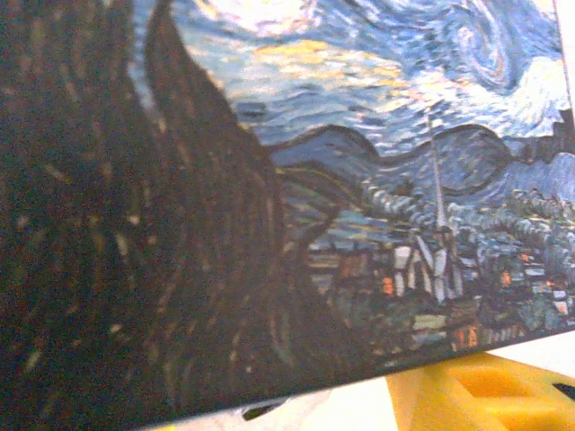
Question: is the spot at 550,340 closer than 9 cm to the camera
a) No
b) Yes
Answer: a) No

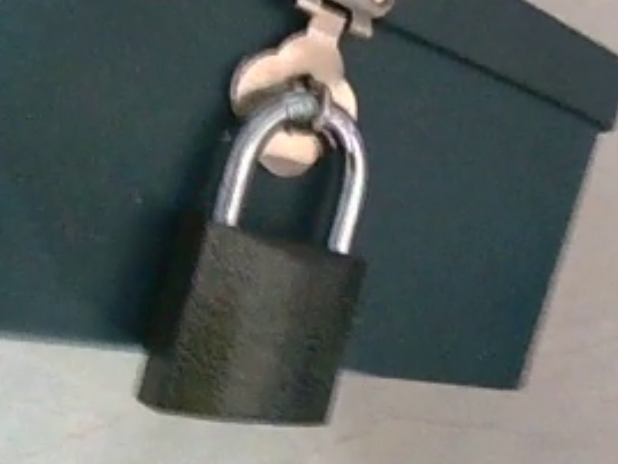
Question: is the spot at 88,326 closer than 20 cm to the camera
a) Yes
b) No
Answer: a) Yes

